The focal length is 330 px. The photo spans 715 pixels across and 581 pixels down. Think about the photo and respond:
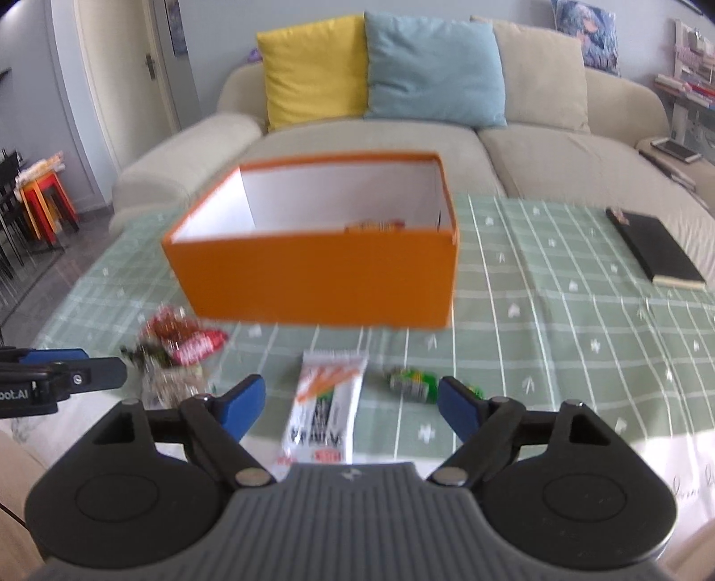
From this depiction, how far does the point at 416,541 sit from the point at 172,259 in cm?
35.1

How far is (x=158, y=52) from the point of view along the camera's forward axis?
187.0 centimetres

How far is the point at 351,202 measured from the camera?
47.9 centimetres

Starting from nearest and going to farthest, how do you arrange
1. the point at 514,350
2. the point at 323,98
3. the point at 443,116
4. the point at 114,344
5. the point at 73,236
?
the point at 514,350 < the point at 114,344 < the point at 443,116 < the point at 323,98 < the point at 73,236

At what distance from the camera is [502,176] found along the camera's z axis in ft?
2.117

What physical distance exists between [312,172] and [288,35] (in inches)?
33.89

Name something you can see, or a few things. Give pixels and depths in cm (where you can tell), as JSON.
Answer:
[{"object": "green checked cloth", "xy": [559, 286], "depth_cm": 36.2}, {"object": "small green packet", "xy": [414, 382], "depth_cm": 27.3}, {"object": "black notebook", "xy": [655, 246]}, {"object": "white wrapped bar", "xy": [326, 402], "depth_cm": 27.4}, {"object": "orange cardboard box", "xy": [322, 277], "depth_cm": 30.8}, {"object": "red foil snack packet", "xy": [192, 347], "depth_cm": 33.2}]

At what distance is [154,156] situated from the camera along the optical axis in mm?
805

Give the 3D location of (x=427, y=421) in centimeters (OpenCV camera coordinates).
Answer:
(6.3, 10.1, 26.7)

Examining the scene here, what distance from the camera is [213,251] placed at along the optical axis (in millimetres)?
302

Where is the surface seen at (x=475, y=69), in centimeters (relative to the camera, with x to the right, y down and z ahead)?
(37.1, -70.5, 78.8)

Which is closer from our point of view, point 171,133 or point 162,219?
point 162,219

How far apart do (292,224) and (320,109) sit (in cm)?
71.0

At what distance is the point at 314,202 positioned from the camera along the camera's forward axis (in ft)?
1.600

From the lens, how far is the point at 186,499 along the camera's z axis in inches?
1.82

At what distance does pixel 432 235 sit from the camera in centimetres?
26.1

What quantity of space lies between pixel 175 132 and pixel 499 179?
2889 millimetres

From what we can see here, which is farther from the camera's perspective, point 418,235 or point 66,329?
point 66,329
